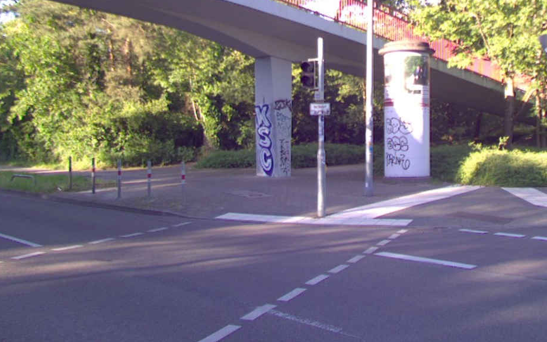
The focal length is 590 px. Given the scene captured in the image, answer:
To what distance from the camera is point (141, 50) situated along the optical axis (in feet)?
88.7

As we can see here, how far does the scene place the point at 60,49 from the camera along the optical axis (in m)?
28.9

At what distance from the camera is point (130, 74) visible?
2976 cm

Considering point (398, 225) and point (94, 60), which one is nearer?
point (398, 225)

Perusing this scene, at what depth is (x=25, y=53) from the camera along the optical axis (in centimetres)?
2778

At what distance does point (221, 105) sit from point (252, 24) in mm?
11451

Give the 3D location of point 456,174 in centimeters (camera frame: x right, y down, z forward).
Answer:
(552, 12, 1747)

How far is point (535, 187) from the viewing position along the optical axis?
52.5ft

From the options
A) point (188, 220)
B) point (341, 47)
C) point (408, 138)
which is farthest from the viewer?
point (341, 47)

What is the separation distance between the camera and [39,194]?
17051mm

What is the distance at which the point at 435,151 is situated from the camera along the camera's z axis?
19.6 m

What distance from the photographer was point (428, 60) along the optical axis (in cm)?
1688

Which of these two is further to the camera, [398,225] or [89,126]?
[89,126]

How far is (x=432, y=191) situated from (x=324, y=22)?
636cm

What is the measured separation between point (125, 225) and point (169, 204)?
2508 millimetres

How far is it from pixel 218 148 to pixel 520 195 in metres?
16.7

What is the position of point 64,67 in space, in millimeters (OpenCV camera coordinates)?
(-9847, -4831, 29072)

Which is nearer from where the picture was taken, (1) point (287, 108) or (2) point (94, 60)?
(1) point (287, 108)

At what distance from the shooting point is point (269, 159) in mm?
19528

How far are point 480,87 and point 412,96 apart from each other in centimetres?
1075

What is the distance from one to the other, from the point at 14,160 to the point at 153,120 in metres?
10.0

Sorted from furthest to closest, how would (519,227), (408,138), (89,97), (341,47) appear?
(89,97), (341,47), (408,138), (519,227)

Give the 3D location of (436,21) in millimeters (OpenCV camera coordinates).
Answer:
(5878, -5224, 20541)
